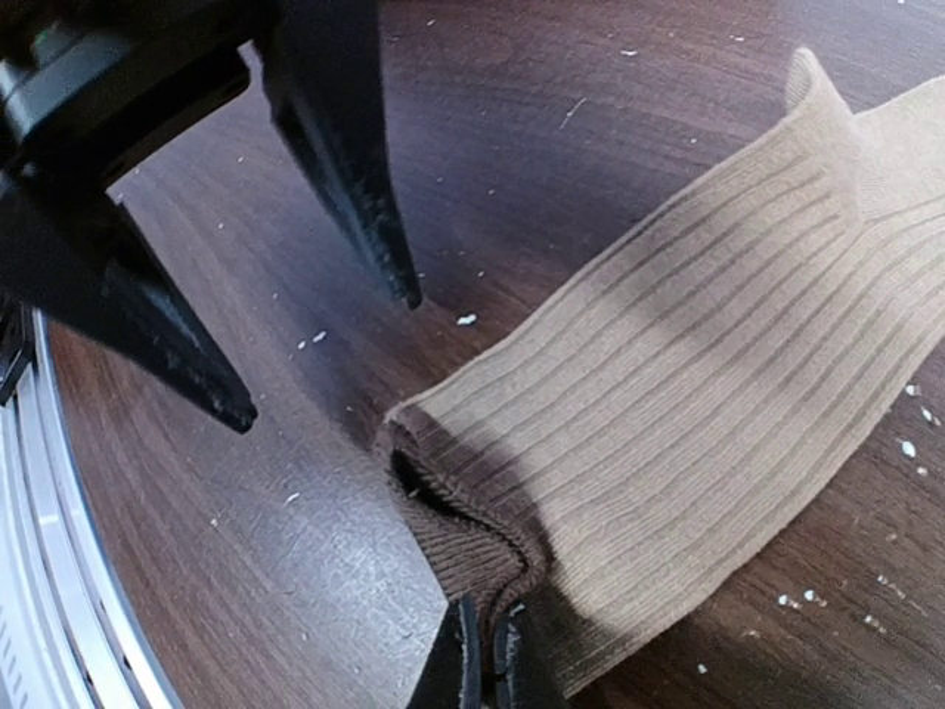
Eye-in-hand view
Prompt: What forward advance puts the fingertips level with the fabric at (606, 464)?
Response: ~27 mm

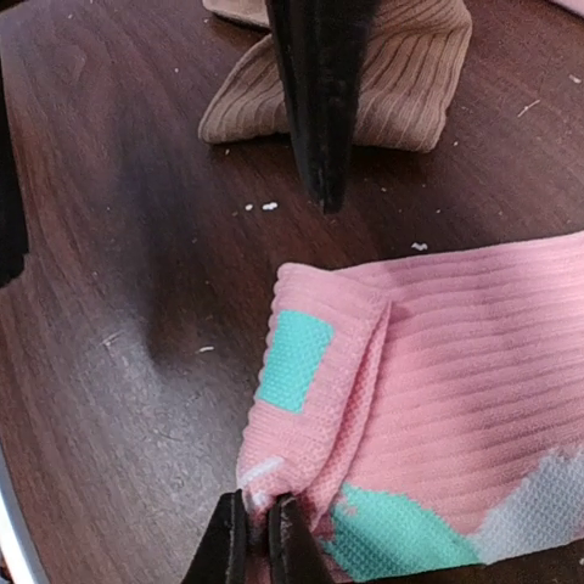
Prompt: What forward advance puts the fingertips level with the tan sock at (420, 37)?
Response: ~114 mm

